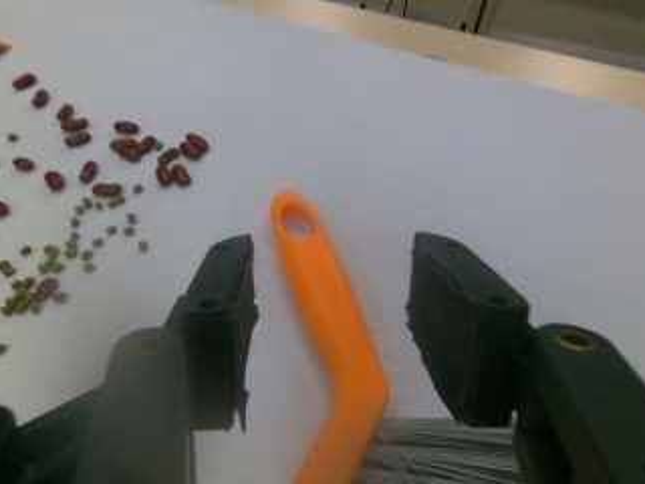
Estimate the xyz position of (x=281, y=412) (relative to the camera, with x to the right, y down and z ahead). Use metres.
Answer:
(-0.015, 0.063, 0.160)

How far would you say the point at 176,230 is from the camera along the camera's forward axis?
213 mm

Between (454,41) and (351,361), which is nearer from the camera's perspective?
(351,361)

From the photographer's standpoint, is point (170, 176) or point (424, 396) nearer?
point (424, 396)

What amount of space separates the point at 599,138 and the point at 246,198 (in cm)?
21.7

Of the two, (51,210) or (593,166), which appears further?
(593,166)

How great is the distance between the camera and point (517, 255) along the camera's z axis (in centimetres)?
21.4

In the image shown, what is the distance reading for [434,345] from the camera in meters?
0.087

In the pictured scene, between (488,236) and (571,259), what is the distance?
3.8cm

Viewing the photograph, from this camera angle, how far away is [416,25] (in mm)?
410

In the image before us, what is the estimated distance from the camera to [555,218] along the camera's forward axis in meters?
0.230

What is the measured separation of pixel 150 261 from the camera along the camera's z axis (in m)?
0.200

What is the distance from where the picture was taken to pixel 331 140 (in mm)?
265

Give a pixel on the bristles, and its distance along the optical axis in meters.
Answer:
[440,448], 0.154 meters

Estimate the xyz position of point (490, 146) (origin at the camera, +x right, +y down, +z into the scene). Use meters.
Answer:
(0.100, -0.057, 0.267)

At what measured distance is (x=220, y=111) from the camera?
279 mm

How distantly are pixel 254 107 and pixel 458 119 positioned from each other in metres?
0.131

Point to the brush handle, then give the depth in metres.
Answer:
(319, 273), 0.186 metres

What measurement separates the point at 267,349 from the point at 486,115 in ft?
0.690
